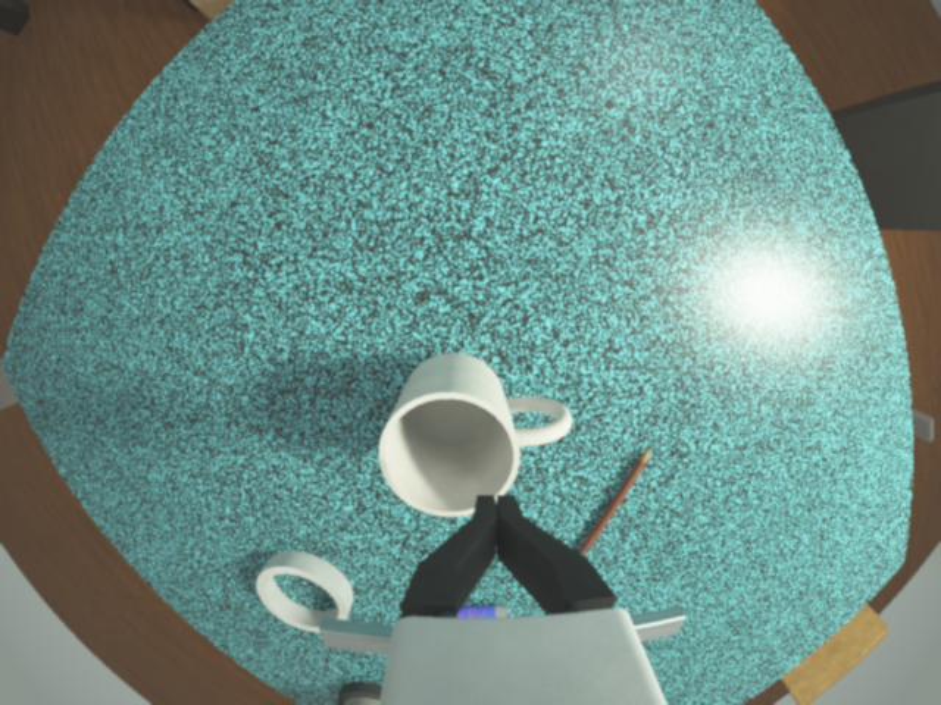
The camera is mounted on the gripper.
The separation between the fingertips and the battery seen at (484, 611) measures 238 millimeters.
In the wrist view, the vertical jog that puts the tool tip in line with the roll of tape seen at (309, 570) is 150 millimeters down.
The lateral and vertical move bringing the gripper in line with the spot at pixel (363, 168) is 83 millimeters to the left and 174 millimeters up.
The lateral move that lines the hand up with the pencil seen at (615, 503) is 111 millimeters to the right.
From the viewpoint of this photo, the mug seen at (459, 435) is 293 millimeters away.
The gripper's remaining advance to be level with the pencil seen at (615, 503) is 127 millimeters.
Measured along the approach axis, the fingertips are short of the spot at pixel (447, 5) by 132 millimeters.
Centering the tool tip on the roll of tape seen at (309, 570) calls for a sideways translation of 151 millimeters to the left.
